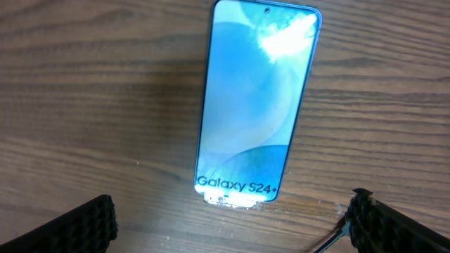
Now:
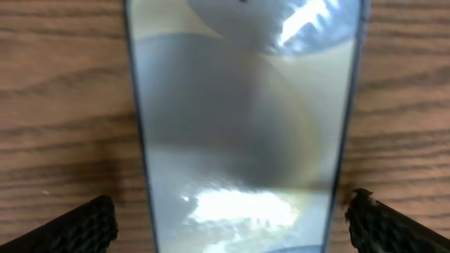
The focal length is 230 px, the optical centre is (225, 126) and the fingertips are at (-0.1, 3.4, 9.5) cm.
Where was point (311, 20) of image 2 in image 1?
[295, 27]
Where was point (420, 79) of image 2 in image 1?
[344, 62]
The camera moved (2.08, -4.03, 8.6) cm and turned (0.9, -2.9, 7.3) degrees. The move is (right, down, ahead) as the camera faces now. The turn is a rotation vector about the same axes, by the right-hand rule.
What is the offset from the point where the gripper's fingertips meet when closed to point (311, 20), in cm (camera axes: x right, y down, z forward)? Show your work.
In image 1: (295, 27)
Lens distortion: small
Without the rotation = (295, 27) rotated by (-0.9, 2.9, -7.3) degrees = (294, 21)
Parallax in x = 294 − 311 = -17 px
Pixels from centre = 294 − 225 = 69 px
Depth = (focal length × move right − pixels from centre × move ahead) ÷ parallax = (230 × 2.08 − 69 × 8.6) ÷ (-17) = (478.4 − 593.4) ÷ (-17) = -115 ÷ (-17) = 6.8 cm
Right of the camera = (x − centre x) × depth ÷ focal length = (311 − 225) × 6.8 ÷ 230 = 2.5 cm
Down from the camera = (y − centre y) × depth ÷ focal length = (20 − 126) × 6.8 ÷ 230 = -3.1 cm
From the fingertips = (right, down, depth) − fingertips = (2.5, -3.1, 6.8) − (-0.1, 3.4, 9.5) = (2.6, -6.5, -2.7) cm
Would the fingertips close on that exact spot? no
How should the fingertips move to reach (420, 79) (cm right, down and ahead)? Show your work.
In image 1: (344, 62)
Lens distortion: small
Without the rotation = (344, 62) rotated by (-0.9, 2.9, -7.3) degrees = (349, 49)
Parallax in x = 349 − 420 = -71 px
Pixels from centre = 349 − 225 = 124 px
Depth = (focal length × move right − pixels from centre × move ahead) ÷ parallax = (230 × 2.08 − 124 × 8.6) ÷ (-71) = (478.4 − 1066.4) ÷ (-71) = -588 ÷ (-71) = 8.3 cm
Right of the camera ≈ 7.2 cm
Down from the camera ≈ -1.8 cm
From the fingertips = (right, down, depth) − fingertips = (7.2, -1.8, 8.3) − (-0.1, 3.4, 9.5) = (7.3, -5.2, -1.2) cm
Would the fingertips close on that exact spot? no
